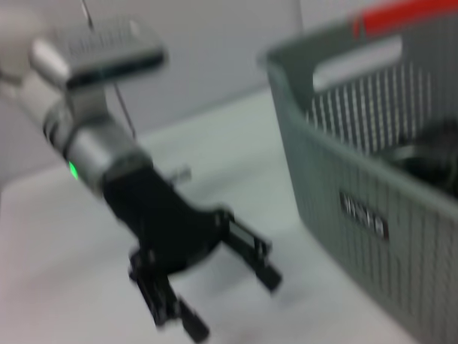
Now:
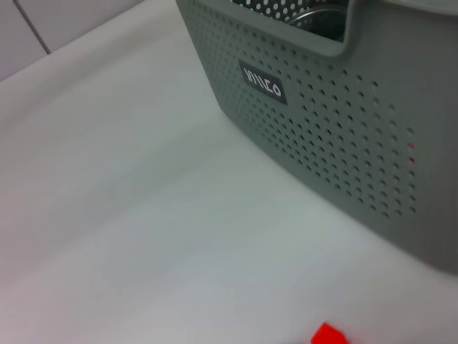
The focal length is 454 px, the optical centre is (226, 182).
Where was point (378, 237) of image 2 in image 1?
out of view
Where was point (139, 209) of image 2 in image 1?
[212, 310]
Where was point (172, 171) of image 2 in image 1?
[247, 275]
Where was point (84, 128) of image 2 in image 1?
hidden
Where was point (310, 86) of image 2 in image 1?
[422, 233]
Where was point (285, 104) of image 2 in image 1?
[386, 240]
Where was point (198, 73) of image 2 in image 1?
[277, 179]
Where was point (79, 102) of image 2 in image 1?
hidden
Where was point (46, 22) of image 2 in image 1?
[138, 110]
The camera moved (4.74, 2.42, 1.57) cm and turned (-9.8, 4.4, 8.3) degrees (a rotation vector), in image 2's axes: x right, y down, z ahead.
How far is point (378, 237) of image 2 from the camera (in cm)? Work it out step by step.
Match in image 1: out of view, so can't triangulate
Estimated depth ≈ 32.9 cm
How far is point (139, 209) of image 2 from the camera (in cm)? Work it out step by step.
Match in image 1: (212, 310)
Lens distortion: small
Corrected for the turn = (212, 310) rotated by (9.8, -4.4, -8.3) degrees = (191, 233)
Parallax in x = 191 − 139 = 52 px
Pixels from centre = 191 − 226 = -35 px
Depth = (focal length × move right − pixels from centre × move ahead) / parallax = (454 × 4.74 − (-35) × 1.57) / 52 = (2151.96 − (-54.95)) / 52 = 2206.91 / 52 = 42.4 cm
